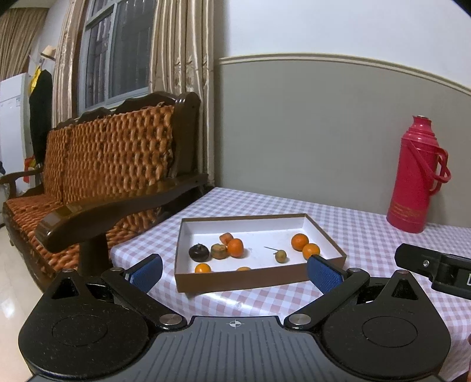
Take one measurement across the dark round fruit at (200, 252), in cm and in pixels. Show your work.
Real size: about 4.0 cm
Edges: (191, 258), (207, 248)
Size in the image = sqrt((207 - 191)^2 + (258 - 248)^2) = 19 px
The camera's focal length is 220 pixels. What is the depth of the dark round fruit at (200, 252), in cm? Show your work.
Depth = focal length * real size / size in the image = 220 * 4.0 / 19 = 46.3 cm
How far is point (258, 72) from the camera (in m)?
0.741
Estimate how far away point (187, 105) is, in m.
0.759
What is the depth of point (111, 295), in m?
0.080
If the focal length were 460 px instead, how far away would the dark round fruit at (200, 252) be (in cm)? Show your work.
Depth = focal length * real size / size in the image = 460 * 4.0 / 19 = 96.8 cm
